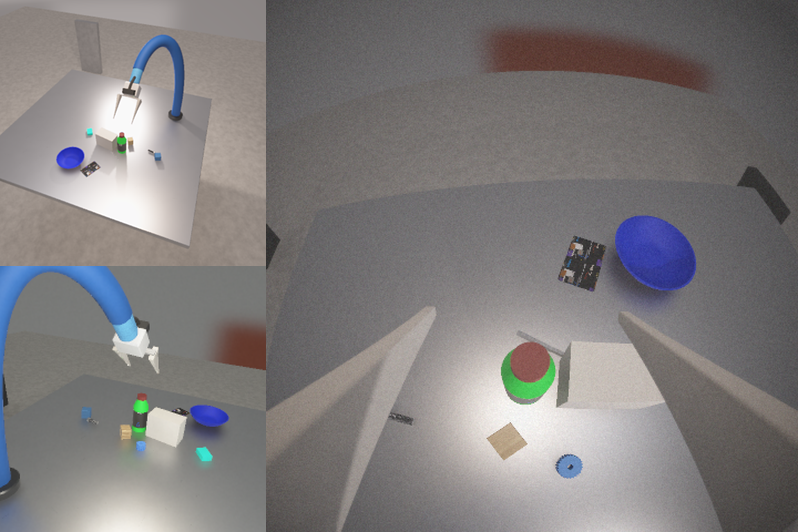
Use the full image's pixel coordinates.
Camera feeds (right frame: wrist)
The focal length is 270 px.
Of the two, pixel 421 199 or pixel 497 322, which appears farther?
pixel 421 199

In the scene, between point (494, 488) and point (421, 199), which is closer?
point (494, 488)

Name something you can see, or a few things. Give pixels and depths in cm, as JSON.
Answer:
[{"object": "block", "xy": [604, 378], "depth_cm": 23.0}, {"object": "bolt", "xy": [401, 419], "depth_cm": 25.0}, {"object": "card", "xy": [582, 264], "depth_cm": 39.3}, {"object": "bottle", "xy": [528, 369], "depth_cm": 19.1}, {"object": "bowl", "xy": [655, 253], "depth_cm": 40.7}, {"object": "gear", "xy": [572, 469], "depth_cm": 22.9}]

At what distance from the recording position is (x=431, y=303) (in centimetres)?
34.7

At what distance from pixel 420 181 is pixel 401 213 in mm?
1712

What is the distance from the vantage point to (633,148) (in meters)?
2.294

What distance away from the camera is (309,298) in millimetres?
335

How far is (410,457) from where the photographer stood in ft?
0.772

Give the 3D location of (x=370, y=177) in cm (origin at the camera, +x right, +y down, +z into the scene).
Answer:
(-136.9, -77.0, 197.3)

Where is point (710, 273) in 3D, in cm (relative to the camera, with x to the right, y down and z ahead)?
(30.4, 1.2, 39.5)

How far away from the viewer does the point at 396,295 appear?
351 mm

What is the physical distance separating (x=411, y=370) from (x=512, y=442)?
0.152 m

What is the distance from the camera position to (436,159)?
2.099 metres

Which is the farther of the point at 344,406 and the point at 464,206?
the point at 464,206

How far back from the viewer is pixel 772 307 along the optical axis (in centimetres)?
36.1

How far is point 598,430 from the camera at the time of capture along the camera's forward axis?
268mm

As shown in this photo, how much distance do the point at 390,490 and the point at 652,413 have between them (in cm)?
32.2

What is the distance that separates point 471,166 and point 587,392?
2.085 metres
